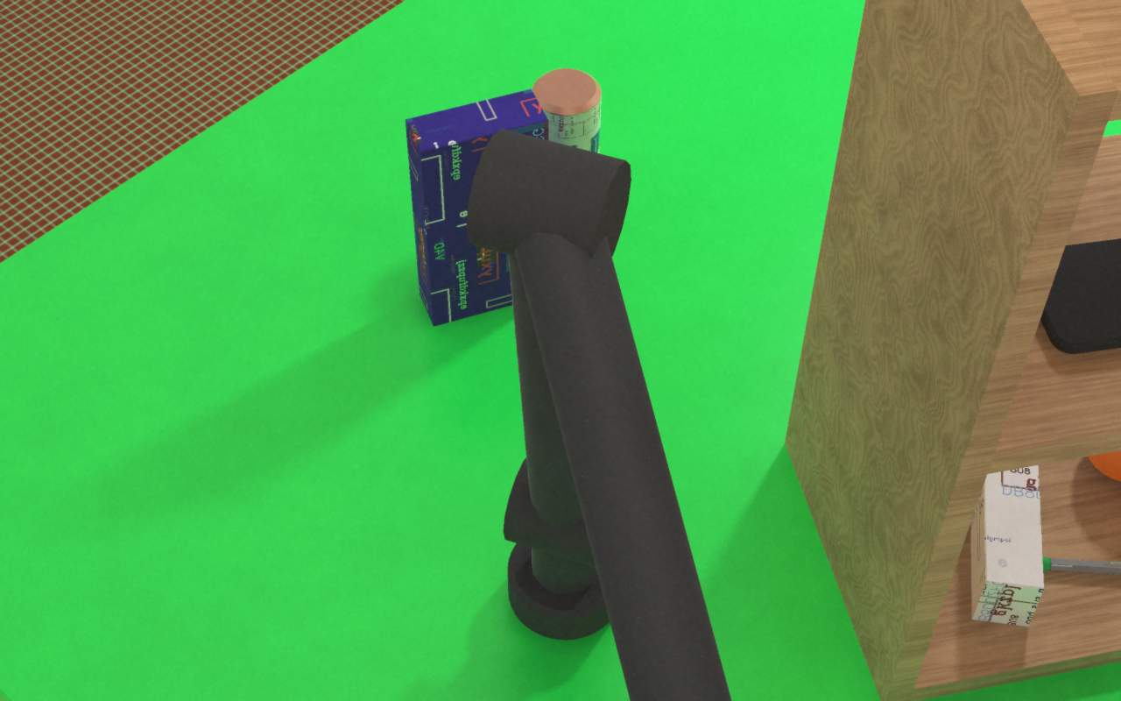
the surface at <1089, 625> distance to camera (cm): 112.0
closest between the surface at <305, 171> and the surface at <1079, 227>: surface at <1079, 227>
the surface at <686, 666> depth value (cm): 75.1
greater camera distance (the surface at <661, 465>, the surface at <955, 578>): surface at <955, 578>
the surface at <108, 100> depth estimate (cm): 270.1
real distance the surface at <955, 578> to the surface at <108, 100> (cm): 192.8
